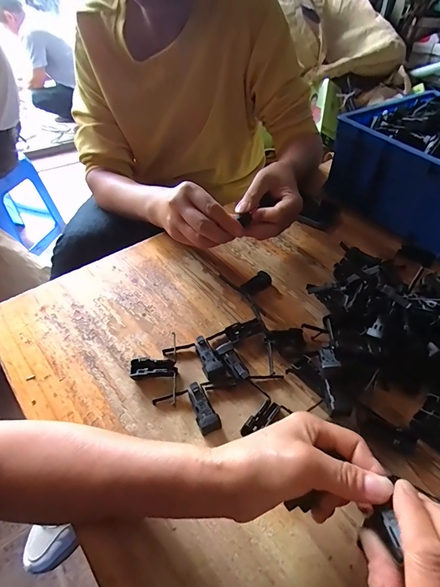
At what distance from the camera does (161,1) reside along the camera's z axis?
471mm

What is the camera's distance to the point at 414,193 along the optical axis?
47.7 cm

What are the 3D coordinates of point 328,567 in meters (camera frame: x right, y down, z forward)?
(0.083, 0.209, 0.255)

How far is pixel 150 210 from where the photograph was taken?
0.487 metres

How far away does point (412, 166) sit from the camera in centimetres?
46.3

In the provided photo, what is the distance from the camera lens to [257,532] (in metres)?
0.268

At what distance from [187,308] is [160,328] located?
0.144 feet

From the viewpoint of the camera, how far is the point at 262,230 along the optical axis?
16.15 inches

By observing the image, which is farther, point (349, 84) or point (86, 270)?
point (349, 84)

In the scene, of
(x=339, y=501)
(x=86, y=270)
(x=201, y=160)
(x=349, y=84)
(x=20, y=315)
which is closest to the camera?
(x=339, y=501)

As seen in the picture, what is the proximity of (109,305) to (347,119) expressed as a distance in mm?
448

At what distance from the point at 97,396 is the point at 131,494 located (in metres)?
0.121

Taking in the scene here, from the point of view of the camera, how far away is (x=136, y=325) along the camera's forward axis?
0.397 metres

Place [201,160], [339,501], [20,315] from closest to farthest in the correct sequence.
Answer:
[339,501] < [20,315] < [201,160]

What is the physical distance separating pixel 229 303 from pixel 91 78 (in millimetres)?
492

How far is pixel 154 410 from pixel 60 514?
0.354ft

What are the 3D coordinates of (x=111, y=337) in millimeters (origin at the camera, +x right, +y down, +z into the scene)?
(-125, 51, 384)

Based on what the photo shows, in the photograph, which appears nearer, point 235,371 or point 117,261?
point 235,371

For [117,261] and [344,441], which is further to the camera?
[117,261]

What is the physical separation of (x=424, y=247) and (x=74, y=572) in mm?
1035

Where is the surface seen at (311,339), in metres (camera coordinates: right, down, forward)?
(0.107, 0.053, 0.389)

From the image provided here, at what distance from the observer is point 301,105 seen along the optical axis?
0.593 metres

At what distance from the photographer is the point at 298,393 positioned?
348 mm
